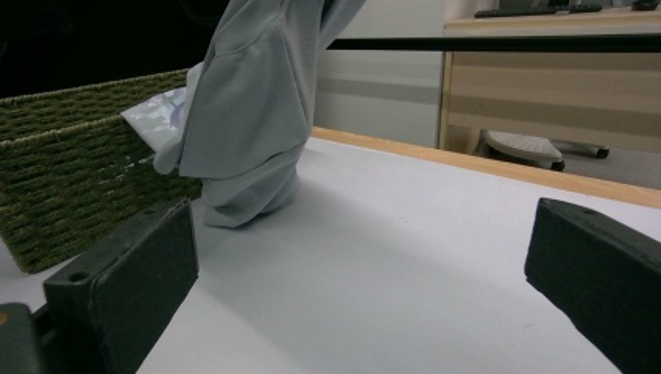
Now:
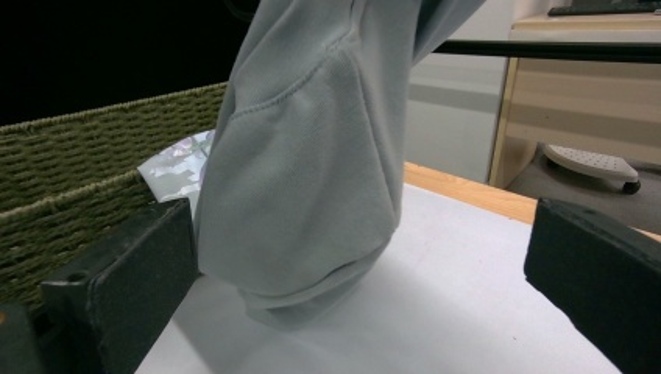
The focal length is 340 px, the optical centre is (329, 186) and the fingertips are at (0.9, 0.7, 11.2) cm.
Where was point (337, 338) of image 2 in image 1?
[277, 231]
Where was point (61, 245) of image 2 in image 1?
[63, 168]
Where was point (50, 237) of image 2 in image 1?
[55, 161]
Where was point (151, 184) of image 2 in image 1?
[133, 124]
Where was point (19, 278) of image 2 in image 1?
[32, 191]
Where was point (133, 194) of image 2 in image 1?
[117, 133]
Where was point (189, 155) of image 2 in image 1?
[160, 106]
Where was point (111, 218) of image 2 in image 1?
[101, 151]
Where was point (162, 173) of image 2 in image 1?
[141, 117]
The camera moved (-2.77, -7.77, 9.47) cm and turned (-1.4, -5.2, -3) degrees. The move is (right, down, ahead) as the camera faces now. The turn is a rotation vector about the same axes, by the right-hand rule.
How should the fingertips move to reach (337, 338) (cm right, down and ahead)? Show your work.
In image 1: (277, 231)
Lens distortion: small
Without the rotation = (277, 231) rotated by (1.4, 5.2, 3) degrees = (306, 220)
Shift in y = 220 - 338 = -118 px
Pixels from centre = 220 - 186 = 34 px
Depth = (focal length * move down - pixels from centre * move ahead) / shift = (340 * (-7.77) - 34 * 9.47) / (-118) = (-2641.8 - 321.98) / (-118) = -2963.78 / (-118) = 25.1 cm
Right of the camera = (x - centre x) * depth / focal length = (337 - 329) * 25.1 / 340 = 0.6 cm
Down from the camera = (y - centre y) * depth / focal length = (338 - 186) * 25.1 / 340 = 11.2 cm
From the fingertips = (right, down, depth) - fingertips = (0.6, 11.2, 25.1) - (0.9, 0.7, 11.2) = (-0.3, 10.5, 13.9) cm
Is that point where the fingertips would close? no
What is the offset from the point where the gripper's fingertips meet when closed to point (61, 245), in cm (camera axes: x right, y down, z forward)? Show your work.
In image 1: (63, 168)
Lens distortion: small
Without the rotation = (63, 168) rotated by (1.4, 5.2, 3) degrees = (110, 149)
Shift in y = 149 - 245 = -96 px
Pixels from centre = 149 - 186 = -37 px
Depth = (focal length * move down - pixels from centre * move ahead) / shift = (340 * (-7.77) - (-37) * 9.47) / (-96) = (-2641.8 - (-350.39)) / (-96) = -2291.41 / (-96) = 23.9 cm
Right of the camera ~ -19.1 cm
Down from the camera ~ 4.2 cm
From the fingertips = (right, down, depth) - fingertips = (-19.1, 4.2, 23.9) - (0.9, 0.7, 11.2) = (-20.0, 3.5, 12.7) cm
Is that point where the fingertips would close? no
